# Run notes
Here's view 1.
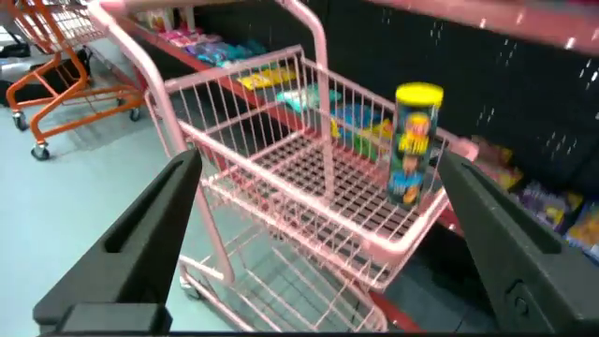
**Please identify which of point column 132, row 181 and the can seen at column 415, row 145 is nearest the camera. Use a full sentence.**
Between the can seen at column 415, row 145 and point column 132, row 181, the nearer to the camera turns out to be the can seen at column 415, row 145.

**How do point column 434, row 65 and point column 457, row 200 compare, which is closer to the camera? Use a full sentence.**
Measured from the camera, the closer of point column 434, row 65 and point column 457, row 200 is point column 457, row 200.

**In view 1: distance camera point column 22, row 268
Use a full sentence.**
The distance between the lens and point column 22, row 268 is 107.1 cm.

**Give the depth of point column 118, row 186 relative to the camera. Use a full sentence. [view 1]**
The camera sees point column 118, row 186 at a depth of 139.7 cm.

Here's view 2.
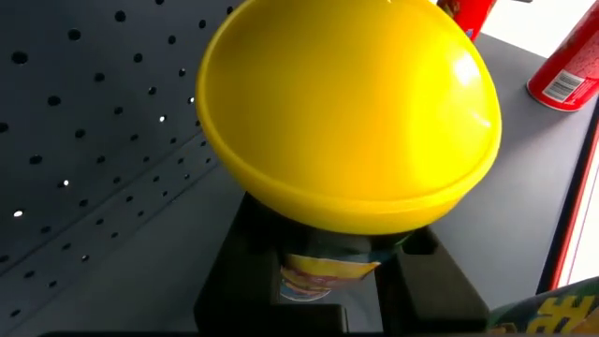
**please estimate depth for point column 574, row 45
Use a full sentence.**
Point column 574, row 45 lies at roughly 32.7 cm from the camera.

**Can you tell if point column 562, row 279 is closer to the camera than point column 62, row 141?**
no

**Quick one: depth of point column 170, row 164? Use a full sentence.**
The z-distance from the camera to point column 170, row 164 is 25.9 cm.

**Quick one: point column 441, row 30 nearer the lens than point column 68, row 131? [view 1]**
yes

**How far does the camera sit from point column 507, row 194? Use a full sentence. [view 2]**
Along the camera's viewing axis, point column 507, row 194 is 28.0 cm out.

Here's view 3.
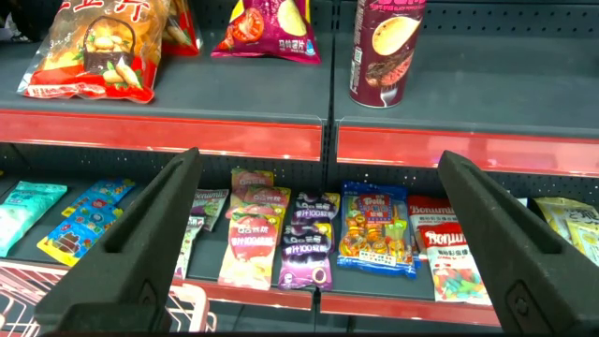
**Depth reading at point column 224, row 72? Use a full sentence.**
The picture puts point column 224, row 72 at a depth of 43.2 cm.

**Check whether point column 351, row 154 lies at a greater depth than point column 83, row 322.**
yes

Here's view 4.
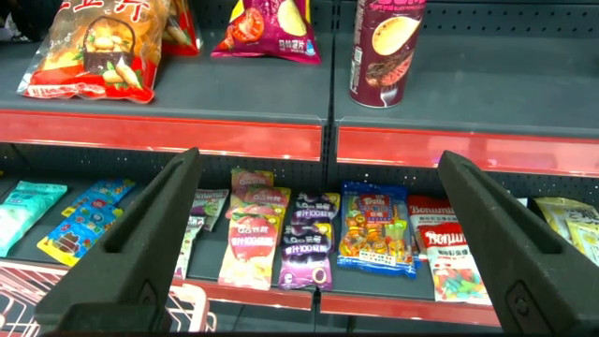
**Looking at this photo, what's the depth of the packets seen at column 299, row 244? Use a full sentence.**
In this image, the depth of the packets seen at column 299, row 244 is roughly 67.2 cm.

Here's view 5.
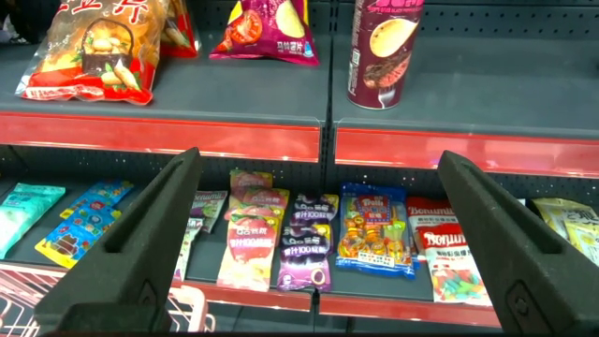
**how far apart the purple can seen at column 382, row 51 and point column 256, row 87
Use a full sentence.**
The purple can seen at column 382, row 51 and point column 256, row 87 are 16.7 cm apart.

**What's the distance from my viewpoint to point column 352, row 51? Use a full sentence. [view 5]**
The estimated depth of point column 352, row 51 from the camera is 34.2 cm.

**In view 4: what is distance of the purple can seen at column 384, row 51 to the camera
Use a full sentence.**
The purple can seen at column 384, row 51 lies at roughly 31.5 cm from the camera.

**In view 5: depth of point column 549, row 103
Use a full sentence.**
The range from the camera to point column 549, row 103 is 36.0 cm.

